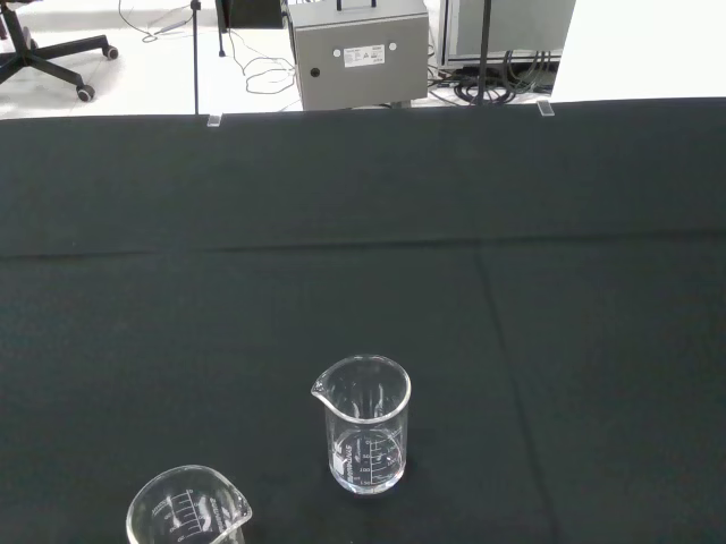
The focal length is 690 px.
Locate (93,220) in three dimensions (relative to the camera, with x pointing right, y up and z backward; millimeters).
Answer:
(-326, 63, -835)

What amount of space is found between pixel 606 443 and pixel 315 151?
21.77 inches

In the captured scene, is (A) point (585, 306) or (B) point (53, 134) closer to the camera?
(A) point (585, 306)

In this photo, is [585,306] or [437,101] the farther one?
[437,101]

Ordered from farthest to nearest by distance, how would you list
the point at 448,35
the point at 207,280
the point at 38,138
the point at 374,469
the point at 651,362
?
the point at 448,35
the point at 38,138
the point at 207,280
the point at 651,362
the point at 374,469

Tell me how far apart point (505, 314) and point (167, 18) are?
8.811 feet

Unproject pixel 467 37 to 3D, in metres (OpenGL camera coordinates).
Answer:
(0.326, 0.758, -2.240)

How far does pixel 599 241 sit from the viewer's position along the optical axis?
80.6 cm

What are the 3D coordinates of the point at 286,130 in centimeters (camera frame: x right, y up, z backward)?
(-11.5, 20.6, -100.0)

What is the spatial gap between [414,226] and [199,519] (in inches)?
17.65

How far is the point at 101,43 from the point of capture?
2609 millimetres

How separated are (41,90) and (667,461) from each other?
2433mm

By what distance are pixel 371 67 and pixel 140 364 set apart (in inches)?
60.03

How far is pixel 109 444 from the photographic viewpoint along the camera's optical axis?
592mm

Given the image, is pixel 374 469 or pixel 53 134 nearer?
pixel 374 469

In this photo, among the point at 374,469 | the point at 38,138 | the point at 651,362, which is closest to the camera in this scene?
the point at 374,469

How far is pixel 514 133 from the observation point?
39.23 inches

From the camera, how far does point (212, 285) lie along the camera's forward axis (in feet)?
2.449

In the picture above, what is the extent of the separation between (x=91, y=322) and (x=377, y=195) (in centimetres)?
37.0

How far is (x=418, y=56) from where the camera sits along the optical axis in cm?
201.0

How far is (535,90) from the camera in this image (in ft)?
7.733

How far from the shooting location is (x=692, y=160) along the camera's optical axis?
938 mm

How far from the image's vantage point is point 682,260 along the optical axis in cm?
78.0
